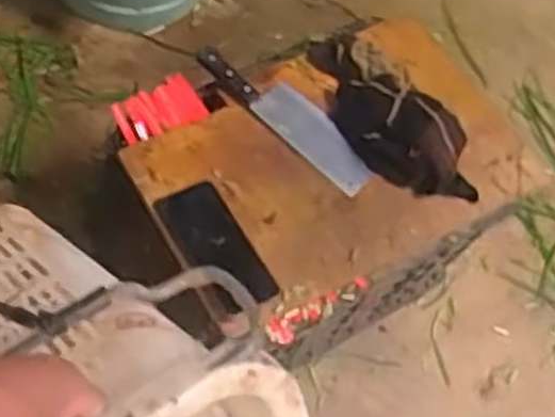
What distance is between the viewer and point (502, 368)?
1.342m

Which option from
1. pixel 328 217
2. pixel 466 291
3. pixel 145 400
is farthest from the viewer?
pixel 466 291

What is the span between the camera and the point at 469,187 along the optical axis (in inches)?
44.18

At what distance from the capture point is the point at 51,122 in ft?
4.318

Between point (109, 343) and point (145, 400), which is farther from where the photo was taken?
point (109, 343)

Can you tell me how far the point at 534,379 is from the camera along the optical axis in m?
1.350

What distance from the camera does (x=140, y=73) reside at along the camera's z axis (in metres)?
1.379

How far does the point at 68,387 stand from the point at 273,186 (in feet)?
2.076

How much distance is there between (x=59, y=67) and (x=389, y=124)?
55.6 centimetres

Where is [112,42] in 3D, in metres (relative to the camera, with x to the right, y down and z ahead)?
(-0.277, -0.280, 1.406)

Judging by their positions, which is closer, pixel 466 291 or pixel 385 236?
pixel 385 236

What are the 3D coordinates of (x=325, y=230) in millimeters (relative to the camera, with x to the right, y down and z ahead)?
(50, 26, 1054)

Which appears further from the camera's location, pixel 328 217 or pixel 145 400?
pixel 328 217

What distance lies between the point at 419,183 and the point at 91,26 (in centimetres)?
62.7

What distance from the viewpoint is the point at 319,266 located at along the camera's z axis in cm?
102.7

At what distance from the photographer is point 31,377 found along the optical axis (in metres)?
0.438

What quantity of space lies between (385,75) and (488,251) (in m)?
0.394

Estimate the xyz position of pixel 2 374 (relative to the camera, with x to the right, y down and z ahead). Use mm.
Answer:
(-142, 87, 427)

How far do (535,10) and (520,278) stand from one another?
0.541 metres

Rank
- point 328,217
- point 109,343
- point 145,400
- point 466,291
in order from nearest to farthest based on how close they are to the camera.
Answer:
point 145,400
point 109,343
point 328,217
point 466,291

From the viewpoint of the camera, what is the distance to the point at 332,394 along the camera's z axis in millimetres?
1254

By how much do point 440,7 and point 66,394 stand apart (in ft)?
4.234

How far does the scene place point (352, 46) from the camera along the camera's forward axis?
45.91 inches
